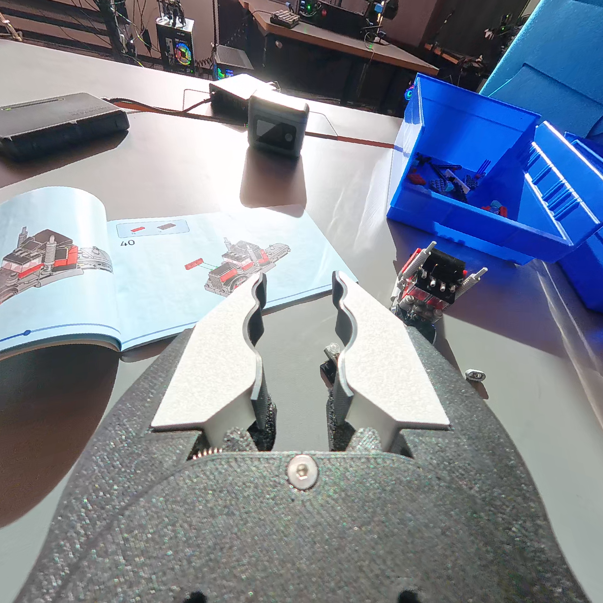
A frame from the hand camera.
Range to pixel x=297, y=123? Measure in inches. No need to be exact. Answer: 13 inches.
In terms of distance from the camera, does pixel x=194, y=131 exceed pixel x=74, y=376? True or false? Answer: True.
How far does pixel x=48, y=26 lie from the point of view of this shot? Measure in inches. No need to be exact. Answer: 83 inches.
